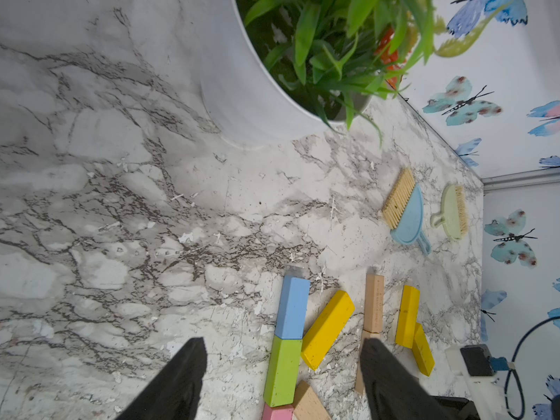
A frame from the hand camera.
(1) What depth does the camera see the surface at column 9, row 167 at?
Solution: Around 0.155 m.
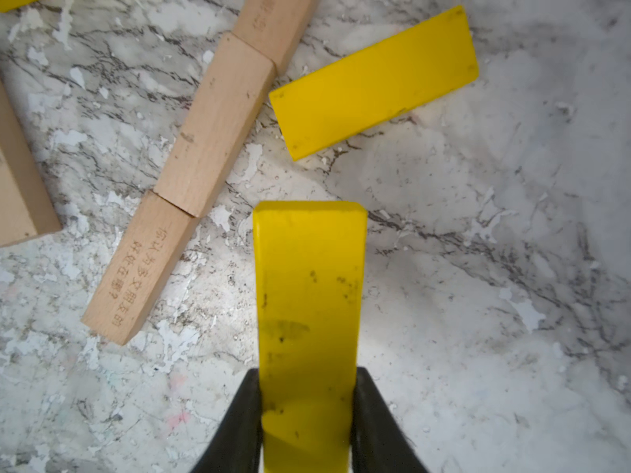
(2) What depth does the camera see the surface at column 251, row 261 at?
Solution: Around 0.144 m.
